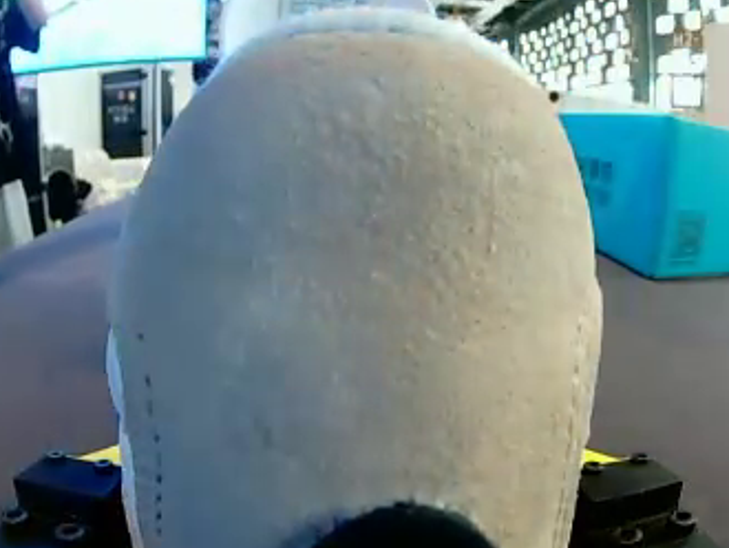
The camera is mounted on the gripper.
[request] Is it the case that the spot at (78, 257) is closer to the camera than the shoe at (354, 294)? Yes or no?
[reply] no
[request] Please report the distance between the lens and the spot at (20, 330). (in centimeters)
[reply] 23.8 cm
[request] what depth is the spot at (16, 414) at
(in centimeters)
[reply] 16.0 cm
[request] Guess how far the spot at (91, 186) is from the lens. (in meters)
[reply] 3.578 m
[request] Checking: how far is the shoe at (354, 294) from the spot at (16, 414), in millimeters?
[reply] 200 mm
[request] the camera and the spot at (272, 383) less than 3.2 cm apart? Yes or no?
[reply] no
